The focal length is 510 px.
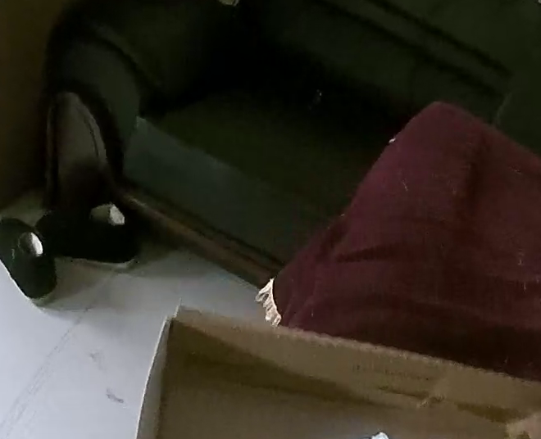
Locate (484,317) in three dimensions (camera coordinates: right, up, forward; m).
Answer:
(0.130, -0.058, 0.284)

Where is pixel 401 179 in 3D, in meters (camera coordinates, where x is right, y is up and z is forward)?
(0.098, 0.032, 0.377)

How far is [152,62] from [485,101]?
830mm

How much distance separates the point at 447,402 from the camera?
21.1 cm

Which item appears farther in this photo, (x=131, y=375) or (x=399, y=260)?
(x=131, y=375)

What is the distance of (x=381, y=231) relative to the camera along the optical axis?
0.315 meters

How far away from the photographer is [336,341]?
0.627 feet

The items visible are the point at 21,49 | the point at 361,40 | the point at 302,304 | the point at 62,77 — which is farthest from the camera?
the point at 361,40

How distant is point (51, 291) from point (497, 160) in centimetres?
96.8

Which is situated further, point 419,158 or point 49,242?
point 49,242

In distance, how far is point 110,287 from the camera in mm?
1133

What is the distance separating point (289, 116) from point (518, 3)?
70.7 centimetres

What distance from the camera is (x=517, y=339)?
0.923 feet

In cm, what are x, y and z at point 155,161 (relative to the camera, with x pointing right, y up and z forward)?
(-24.0, 12.5, 102.5)

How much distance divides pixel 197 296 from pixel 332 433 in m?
1.008

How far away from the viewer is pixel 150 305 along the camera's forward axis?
44.32 inches

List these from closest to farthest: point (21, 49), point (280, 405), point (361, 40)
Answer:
point (280, 405)
point (21, 49)
point (361, 40)

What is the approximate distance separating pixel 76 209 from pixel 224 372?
1.114 m

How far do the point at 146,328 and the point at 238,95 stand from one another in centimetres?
56.0

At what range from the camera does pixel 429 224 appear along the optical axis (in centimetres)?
33.8

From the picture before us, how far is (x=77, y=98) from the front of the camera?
104.6 centimetres

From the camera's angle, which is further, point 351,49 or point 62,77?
point 351,49

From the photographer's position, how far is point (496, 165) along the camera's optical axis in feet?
1.513
